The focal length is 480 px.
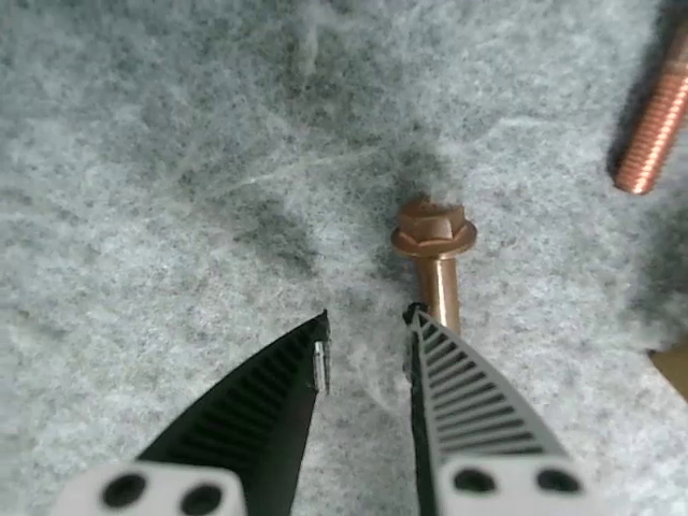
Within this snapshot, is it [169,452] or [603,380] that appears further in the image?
[603,380]

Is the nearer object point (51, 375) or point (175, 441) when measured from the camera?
point (175, 441)

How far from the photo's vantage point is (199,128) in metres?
0.119

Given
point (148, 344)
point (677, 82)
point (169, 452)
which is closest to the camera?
point (169, 452)

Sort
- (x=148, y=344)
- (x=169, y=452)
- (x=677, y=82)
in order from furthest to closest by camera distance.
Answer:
(x=148, y=344) → (x=677, y=82) → (x=169, y=452)

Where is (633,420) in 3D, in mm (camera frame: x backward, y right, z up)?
(-154, 92, -51)

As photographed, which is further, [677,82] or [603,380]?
[603,380]

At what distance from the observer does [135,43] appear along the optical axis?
112 millimetres

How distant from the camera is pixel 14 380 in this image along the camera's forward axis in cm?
14.3

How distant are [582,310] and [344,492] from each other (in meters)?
0.096

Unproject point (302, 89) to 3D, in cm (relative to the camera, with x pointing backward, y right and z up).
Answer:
(-11.6, -1.0, 4.0)

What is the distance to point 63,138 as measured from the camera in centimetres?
11.9

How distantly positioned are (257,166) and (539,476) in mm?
90

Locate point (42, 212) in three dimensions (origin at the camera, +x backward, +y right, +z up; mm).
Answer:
(-125, -78, 12)

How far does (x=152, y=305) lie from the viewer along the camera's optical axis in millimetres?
136

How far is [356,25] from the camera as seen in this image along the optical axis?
0.365 ft

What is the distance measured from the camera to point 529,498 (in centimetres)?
6.9

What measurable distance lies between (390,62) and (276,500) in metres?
0.097

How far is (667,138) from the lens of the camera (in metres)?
0.115

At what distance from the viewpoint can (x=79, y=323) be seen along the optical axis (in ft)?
0.449

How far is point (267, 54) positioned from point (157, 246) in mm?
57

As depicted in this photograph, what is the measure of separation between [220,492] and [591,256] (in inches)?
4.38

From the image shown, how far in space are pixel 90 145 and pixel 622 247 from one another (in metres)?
0.141
